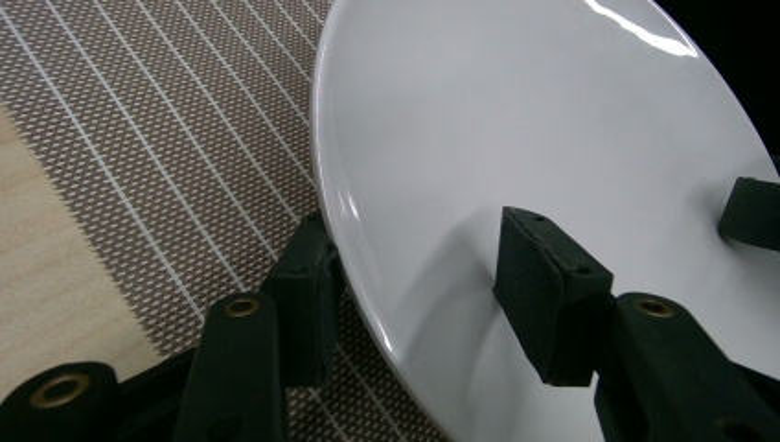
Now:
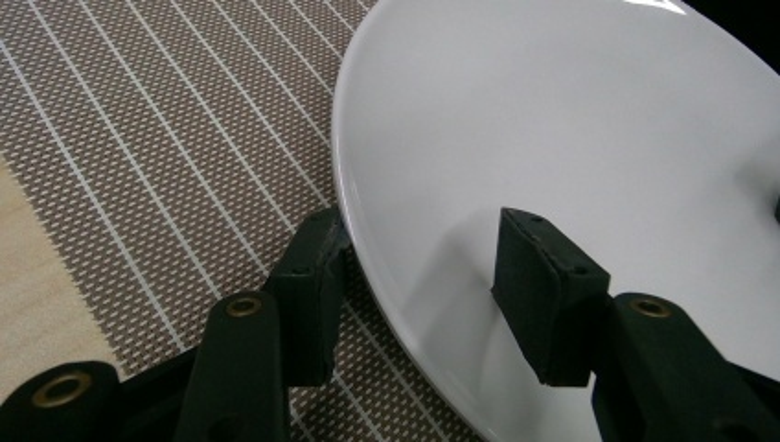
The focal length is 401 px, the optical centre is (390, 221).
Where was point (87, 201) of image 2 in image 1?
[102, 174]
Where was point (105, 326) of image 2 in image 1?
[123, 288]
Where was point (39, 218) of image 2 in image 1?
[56, 186]
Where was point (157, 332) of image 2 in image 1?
[171, 295]
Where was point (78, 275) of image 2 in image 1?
[95, 241]
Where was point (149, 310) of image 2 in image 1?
[164, 276]
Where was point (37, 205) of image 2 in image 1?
[53, 175]
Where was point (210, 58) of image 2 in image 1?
[215, 54]
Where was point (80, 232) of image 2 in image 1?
[96, 202]
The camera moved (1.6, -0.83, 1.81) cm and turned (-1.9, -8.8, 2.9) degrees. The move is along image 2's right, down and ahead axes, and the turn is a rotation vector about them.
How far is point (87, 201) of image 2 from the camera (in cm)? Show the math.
In image 1: (102, 174)
Lens distortion: small
Without the rotation = (102, 174) rotated by (1.9, 8.8, -2.9) degrees = (184, 177)
Parallax in x = 184 - 87 = 97 px
Pixels from centre = 184 - 390 = -206 px
Depth = (focal length · move right - pixels from centre · move ahead) / parallax = (401 · 1.6 - (-206) · 1.81) / 97 = (641.6 - (-372.86)) / 97 = 1014.46 / 97 = 10.5 cm
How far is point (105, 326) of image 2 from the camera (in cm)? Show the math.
In image 1: (123, 288)
Lens distortion: small
Without the rotation = (123, 288) rotated by (1.9, 8.8, -2.9) degrees = (208, 280)
Parallax in x = 208 - 105 = 103 px
Pixels from centre = 208 - 390 = -182 px
Depth = (focal length · move right - pixels from centre · move ahead) / parallax = (401 · 1.6 - (-182) · 1.81) / 103 = (641.6 - (-329.42)) / 103 = 971.02 / 103 = 9.4 cm
